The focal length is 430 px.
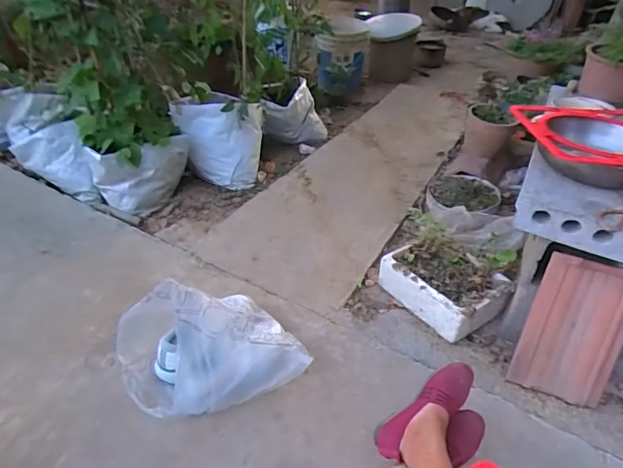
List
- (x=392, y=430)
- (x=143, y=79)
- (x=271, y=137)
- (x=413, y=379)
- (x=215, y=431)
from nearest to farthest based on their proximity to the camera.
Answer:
(x=392, y=430), (x=215, y=431), (x=413, y=379), (x=143, y=79), (x=271, y=137)

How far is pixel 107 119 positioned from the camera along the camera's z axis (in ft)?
4.747

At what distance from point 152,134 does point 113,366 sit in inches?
31.81

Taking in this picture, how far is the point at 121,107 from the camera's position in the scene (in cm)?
143.8

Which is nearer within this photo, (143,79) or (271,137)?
(143,79)

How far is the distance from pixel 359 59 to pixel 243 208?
144.9cm

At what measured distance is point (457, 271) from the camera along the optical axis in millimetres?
1252

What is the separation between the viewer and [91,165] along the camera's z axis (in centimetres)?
151.6

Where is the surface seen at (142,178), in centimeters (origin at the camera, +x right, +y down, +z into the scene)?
(-56.9, -18.7, 145.8)

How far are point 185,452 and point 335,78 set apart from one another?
86.03 inches

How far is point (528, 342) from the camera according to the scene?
3.508ft

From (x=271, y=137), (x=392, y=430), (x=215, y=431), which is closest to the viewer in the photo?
(x=392, y=430)

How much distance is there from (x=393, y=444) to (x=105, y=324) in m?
0.785

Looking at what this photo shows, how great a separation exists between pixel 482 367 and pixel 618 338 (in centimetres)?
31.4

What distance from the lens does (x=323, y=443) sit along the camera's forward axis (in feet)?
3.027

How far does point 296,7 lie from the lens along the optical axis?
209.2cm

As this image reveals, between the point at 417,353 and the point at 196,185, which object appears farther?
the point at 196,185

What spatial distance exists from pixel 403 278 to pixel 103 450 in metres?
0.837

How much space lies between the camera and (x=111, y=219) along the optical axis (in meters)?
1.505

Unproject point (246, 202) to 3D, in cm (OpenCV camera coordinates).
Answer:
(-25.1, -12.2, 166.5)

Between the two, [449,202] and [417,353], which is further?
[449,202]

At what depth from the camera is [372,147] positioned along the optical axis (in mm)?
2093

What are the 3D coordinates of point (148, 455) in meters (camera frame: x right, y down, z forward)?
(-0.325, 0.441, 0.864)
